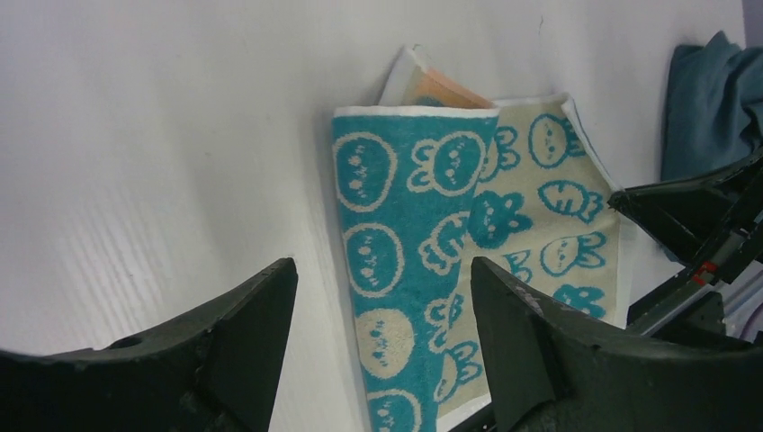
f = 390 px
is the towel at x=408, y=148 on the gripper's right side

Yes

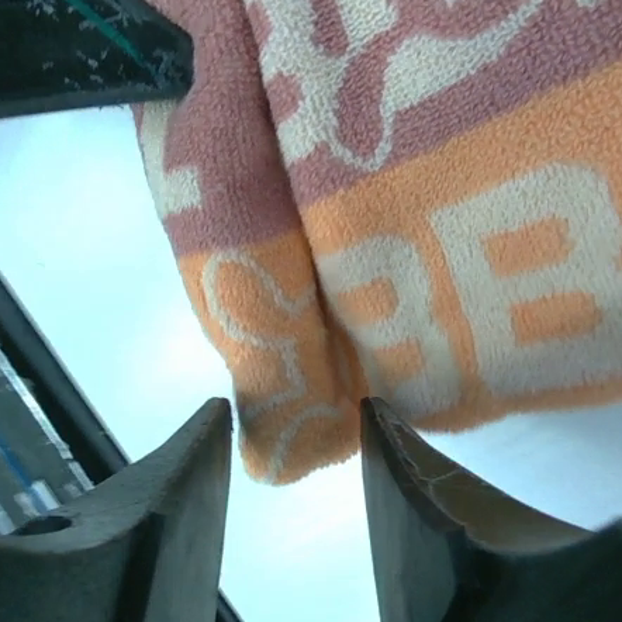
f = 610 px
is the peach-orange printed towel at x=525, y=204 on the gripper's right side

Yes

